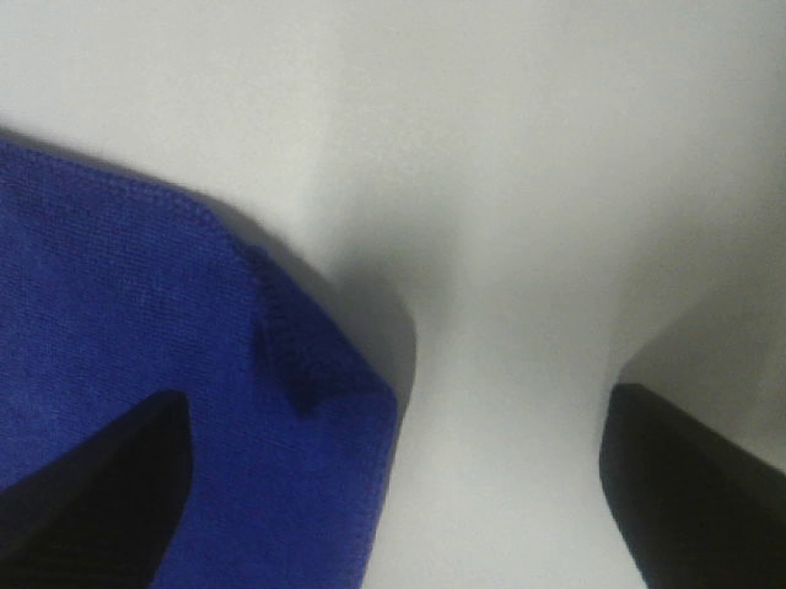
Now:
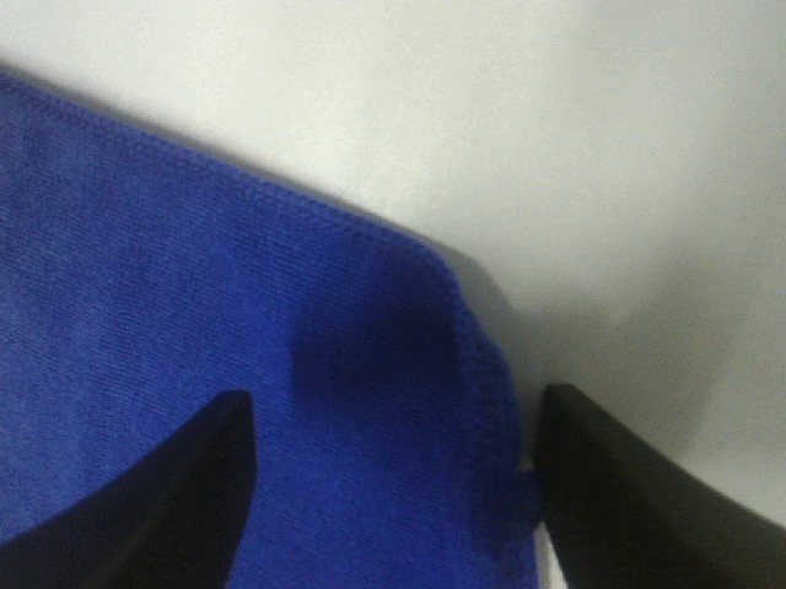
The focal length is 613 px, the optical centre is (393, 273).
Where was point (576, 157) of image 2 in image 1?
[280, 106]
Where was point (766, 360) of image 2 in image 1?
[454, 262]
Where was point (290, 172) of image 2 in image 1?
[68, 144]
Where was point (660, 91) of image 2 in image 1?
[327, 42]
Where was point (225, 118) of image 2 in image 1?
[9, 103]
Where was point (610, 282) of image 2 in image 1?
[329, 211]
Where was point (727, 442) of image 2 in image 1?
[442, 336]
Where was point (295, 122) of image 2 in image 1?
[63, 99]
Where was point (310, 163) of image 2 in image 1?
[81, 135]
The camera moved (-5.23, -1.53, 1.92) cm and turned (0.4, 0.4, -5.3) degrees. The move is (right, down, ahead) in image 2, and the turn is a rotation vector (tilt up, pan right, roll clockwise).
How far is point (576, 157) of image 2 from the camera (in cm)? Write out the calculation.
Match in image 1: (280, 106)
Lens distortion: small
Corrected for the turn = (280, 106) rotated by (-0.4, -0.4, 5.3) degrees = (292, 100)
Disparity in x = 292 − 576 = -284 px
Pixels from centre = 292 − 393 = -101 px
Depth = (focal length × move right − pixels from centre × move ahead) ÷ disparity = (613 × (-5.23) − (-101) × 1.92) ÷ (-284) = (-3205.99 − (-193.92)) ÷ (-284) = -3012.07 ÷ (-284) = 10.6 cm
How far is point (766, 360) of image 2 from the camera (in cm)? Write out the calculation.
Match in image 1: (454, 262)
Lens distortion: small
Corrected for the turn = (454, 262) rotated by (-0.4, -0.4, 5.3) degrees = (450, 272)
Disparity in x = 450 − 766 = -316 px
Pixels from centre = 450 − 393 = 57 px
Depth = (focal length × move right − pixels from centre × move ahead) ÷ disparity = (613 × (-5.23) − 57 × 1.92) ÷ (-316) = (-3205.99 − 109.44) ÷ (-316) = -3315.43 ÷ (-316) = 10.5 cm
